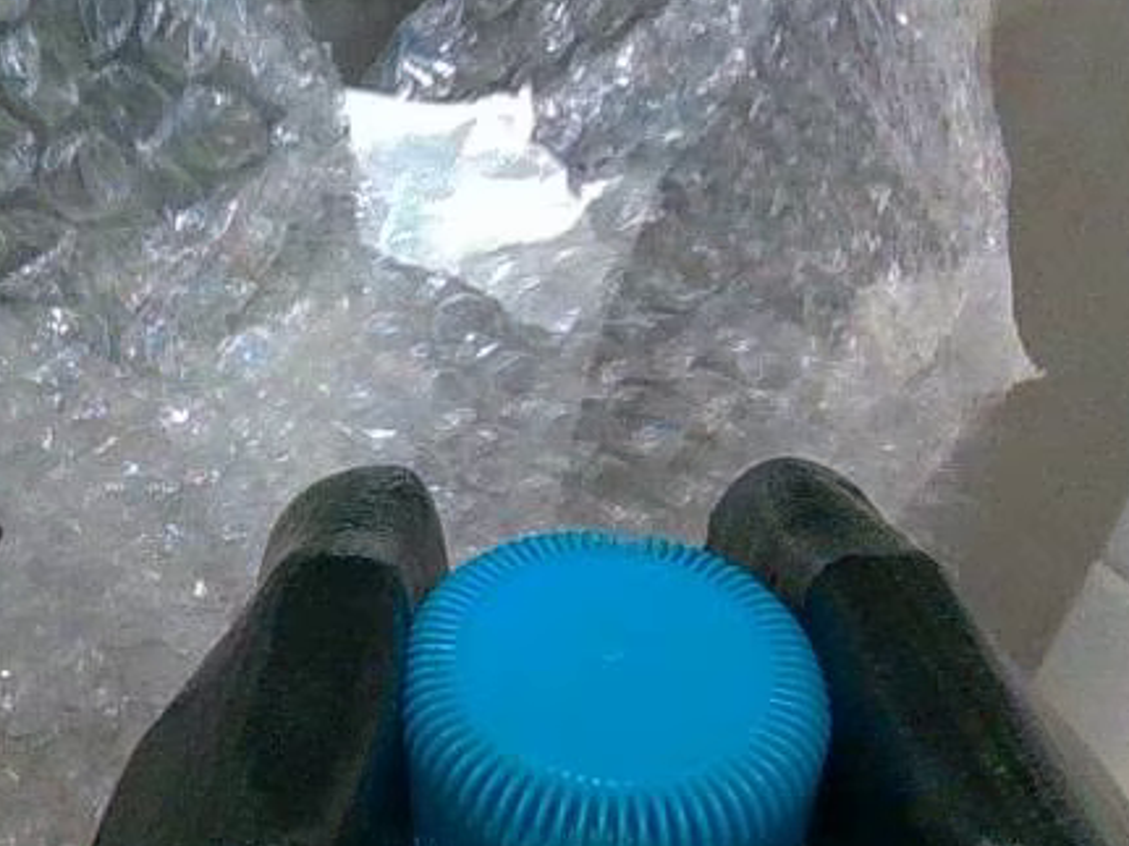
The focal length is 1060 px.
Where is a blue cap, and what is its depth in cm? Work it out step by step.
Position in the image: (616, 708)
Endpoints: (409, 758), (823, 758)
Span in pixels = 823 - 409 = 414 px
Physical span: about 2.6 cm
Depth = focal length * physical span / span in pixels = 1060 * 2.6 / 414 = 6.7 cm
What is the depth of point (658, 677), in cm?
6.9
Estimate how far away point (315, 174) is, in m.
0.140
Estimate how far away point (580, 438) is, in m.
0.170
